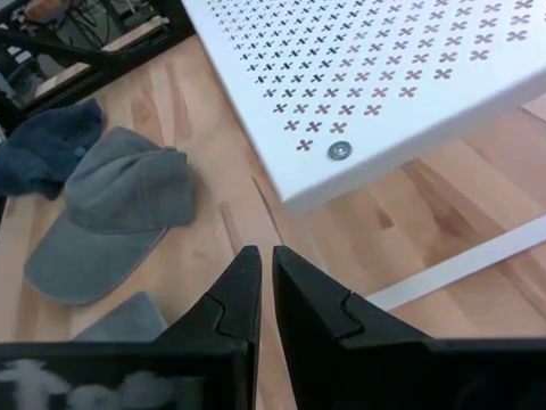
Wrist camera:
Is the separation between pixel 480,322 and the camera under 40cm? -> yep
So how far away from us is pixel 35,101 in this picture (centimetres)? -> 68.3cm
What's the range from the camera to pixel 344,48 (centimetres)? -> 18.7cm
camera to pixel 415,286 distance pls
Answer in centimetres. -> 26.8cm
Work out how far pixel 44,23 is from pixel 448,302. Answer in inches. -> 71.7in
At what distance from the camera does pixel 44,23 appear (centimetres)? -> 146.3cm
